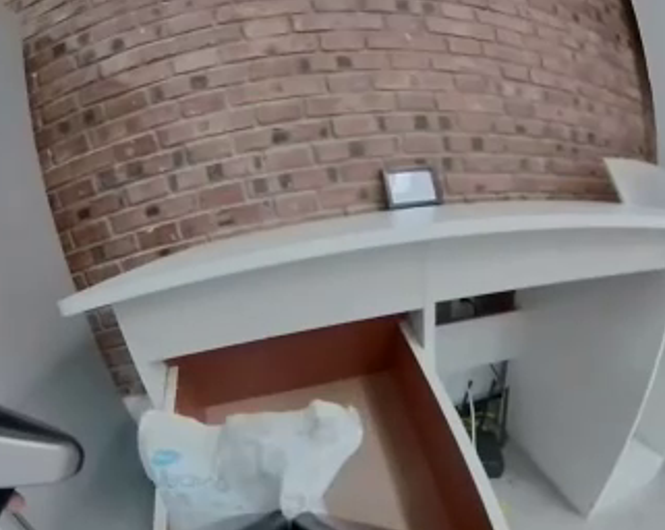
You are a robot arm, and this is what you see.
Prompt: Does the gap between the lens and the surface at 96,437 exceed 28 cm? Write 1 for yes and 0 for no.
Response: 1

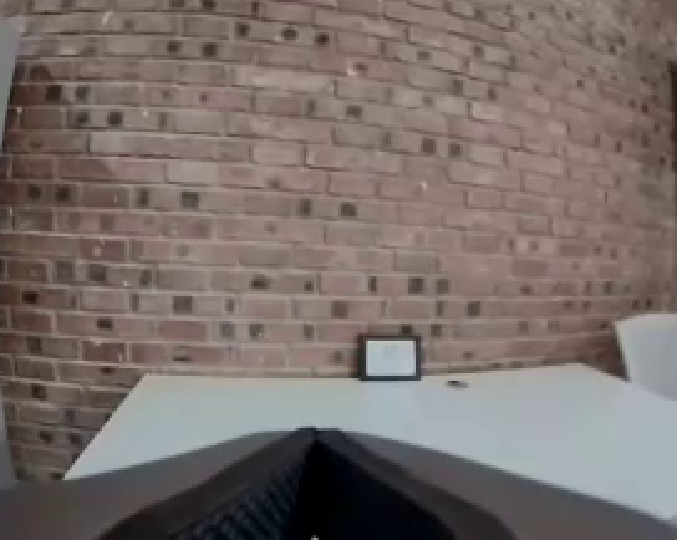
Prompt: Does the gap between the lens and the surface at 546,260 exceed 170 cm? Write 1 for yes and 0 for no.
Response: 0

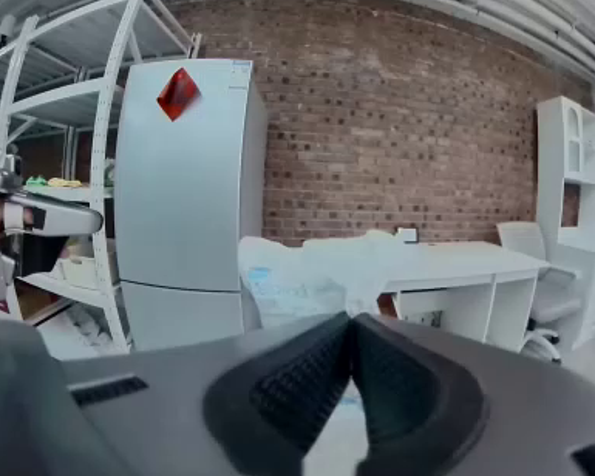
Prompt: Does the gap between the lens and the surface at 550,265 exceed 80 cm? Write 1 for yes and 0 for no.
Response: 1

